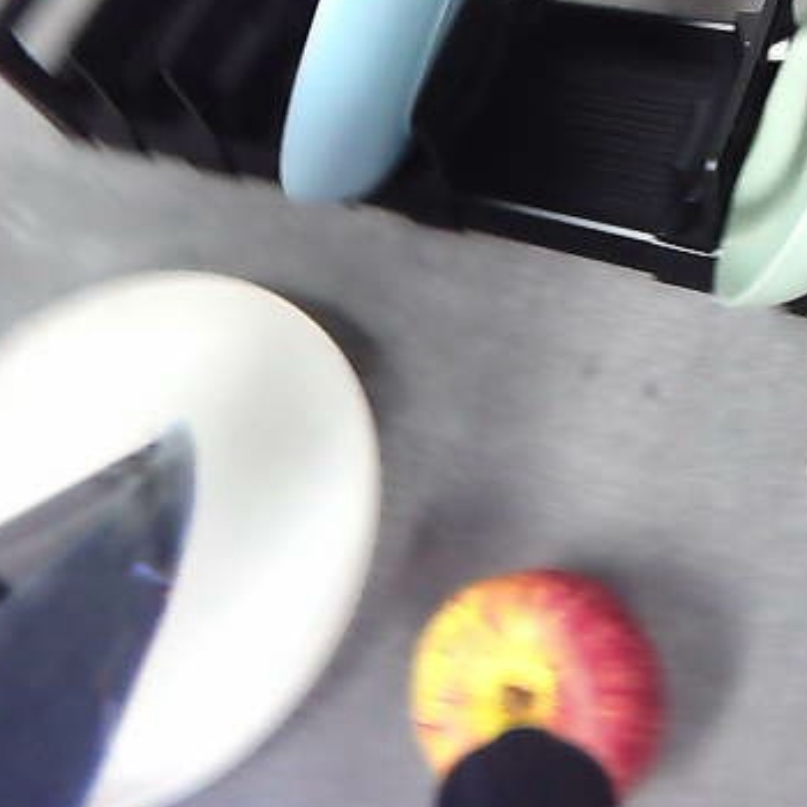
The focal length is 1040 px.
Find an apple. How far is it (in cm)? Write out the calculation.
Position in the image: (533, 649)
Endpoints: (413, 663), (661, 691)
Size in the image = √((661 - 413)² + (691 - 663)²) = 250 px
True size ≈ 7.0 cm
Distance from the camera = focal length · true size / size in the image = 1040 · 7.0 / 250 = 29.1 cm
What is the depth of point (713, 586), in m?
0.34
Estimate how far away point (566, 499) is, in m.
0.37
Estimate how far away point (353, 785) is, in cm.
34.5
